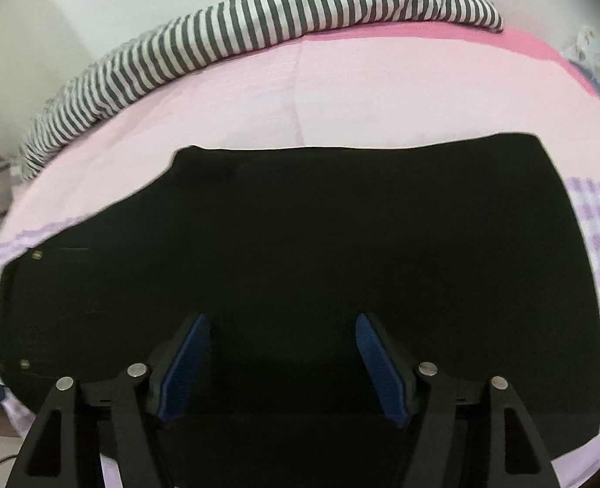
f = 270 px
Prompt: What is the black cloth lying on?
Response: It is lying on what looks like a bed with a pink and white cover.

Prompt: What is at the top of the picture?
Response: It is a piece of fabric with dark and white stripes.

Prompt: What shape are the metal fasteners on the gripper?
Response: They look round.

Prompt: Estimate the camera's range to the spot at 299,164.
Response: Roughly 16.7 centimetres

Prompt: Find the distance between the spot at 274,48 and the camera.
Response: Roughly 29.1 centimetres

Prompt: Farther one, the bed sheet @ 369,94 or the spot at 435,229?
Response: The bed sheet @ 369,94

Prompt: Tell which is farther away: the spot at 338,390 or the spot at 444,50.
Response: The spot at 444,50

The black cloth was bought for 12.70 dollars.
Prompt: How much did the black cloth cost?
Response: The black cloth cost 12.70 dollars.

